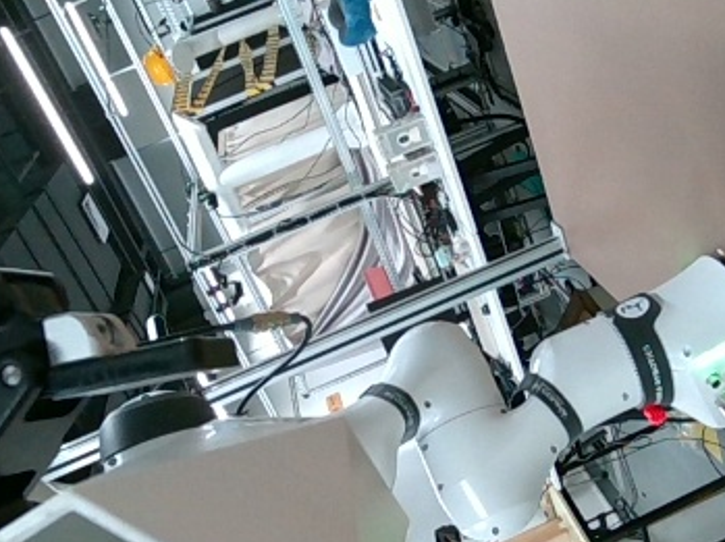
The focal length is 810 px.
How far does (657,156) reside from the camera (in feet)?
3.254

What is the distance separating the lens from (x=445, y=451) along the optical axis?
2.877 ft

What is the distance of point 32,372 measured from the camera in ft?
0.994

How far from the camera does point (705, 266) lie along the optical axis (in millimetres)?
909

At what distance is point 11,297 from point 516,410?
681 mm

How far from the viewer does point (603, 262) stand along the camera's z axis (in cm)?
140.8

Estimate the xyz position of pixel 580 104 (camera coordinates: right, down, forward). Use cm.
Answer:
(33.4, -25.3, 121.6)

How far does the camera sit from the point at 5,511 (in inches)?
12.11

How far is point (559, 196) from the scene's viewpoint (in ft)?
5.032

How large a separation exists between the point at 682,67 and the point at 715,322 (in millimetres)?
282

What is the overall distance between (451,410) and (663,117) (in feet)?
1.394

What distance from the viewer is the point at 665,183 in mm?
996

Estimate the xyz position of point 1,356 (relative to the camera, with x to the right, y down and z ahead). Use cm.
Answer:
(-13.1, 3.2, 30.6)

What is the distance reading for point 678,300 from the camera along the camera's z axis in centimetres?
90.1

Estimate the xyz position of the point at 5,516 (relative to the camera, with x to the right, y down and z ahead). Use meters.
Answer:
(-0.132, 0.092, 0.307)
